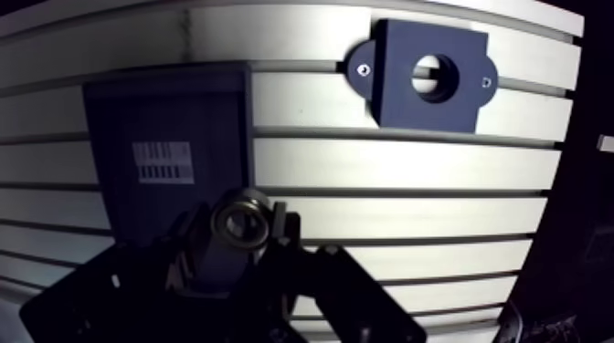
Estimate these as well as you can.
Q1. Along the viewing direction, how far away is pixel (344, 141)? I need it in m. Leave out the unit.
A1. 0.264

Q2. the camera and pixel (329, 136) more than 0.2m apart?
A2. Yes

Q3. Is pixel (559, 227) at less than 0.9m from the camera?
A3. No

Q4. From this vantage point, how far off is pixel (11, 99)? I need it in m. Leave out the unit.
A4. 0.241

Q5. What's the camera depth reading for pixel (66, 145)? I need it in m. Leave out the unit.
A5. 0.264

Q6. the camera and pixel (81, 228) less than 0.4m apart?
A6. Yes

